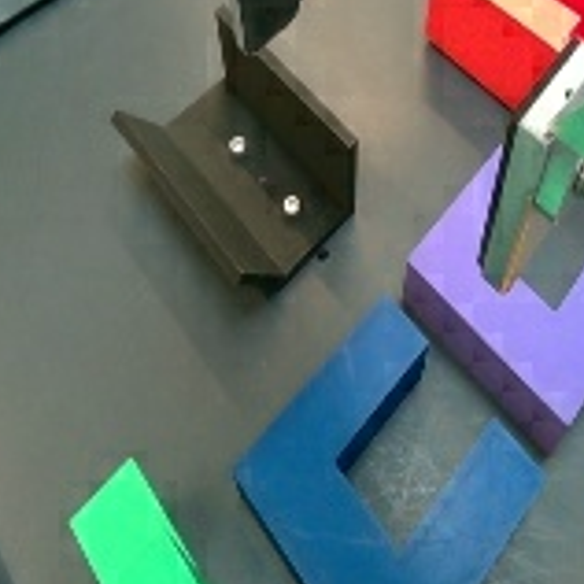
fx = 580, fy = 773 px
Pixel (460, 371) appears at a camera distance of 304 millimetres.
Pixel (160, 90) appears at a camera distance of 402 millimetres.
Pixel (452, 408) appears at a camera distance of 297 millimetres.
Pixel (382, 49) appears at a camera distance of 404 millimetres.
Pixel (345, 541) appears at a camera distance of 246 millimetres.
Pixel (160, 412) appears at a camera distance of 309 millimetres.
